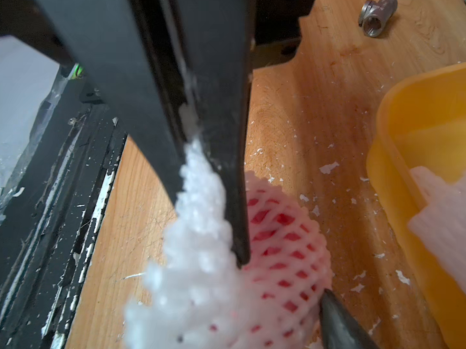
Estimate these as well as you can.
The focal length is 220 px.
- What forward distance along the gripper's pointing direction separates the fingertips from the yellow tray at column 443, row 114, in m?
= 0.179
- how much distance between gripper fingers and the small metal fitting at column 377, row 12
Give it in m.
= 0.416
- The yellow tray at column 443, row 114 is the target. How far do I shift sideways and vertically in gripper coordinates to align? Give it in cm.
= right: 20.5 / up: 4.1
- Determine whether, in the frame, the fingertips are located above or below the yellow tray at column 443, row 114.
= below
